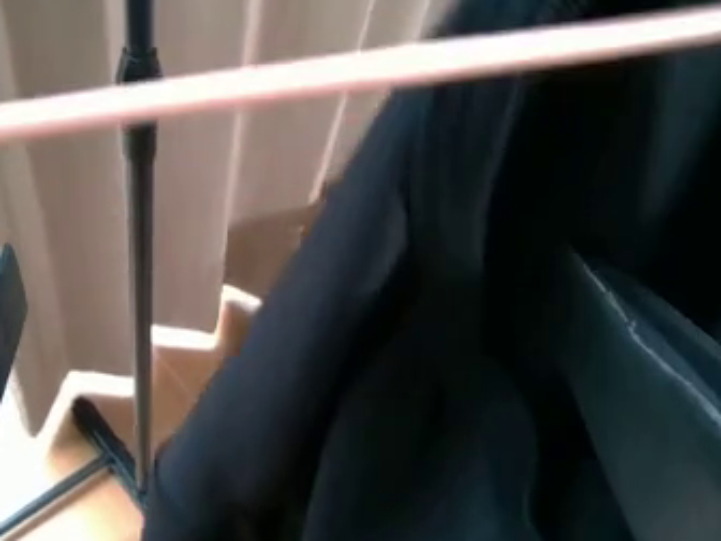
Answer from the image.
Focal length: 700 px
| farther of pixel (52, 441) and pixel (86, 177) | Pixel (52, 441). |
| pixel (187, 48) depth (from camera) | 82.9 cm. |
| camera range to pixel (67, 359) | 114.3 cm. |
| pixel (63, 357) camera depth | 112.2 cm. |
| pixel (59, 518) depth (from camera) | 106.2 cm. |
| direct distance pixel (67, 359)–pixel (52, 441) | 14.6 cm. |
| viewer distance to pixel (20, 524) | 103.6 cm. |
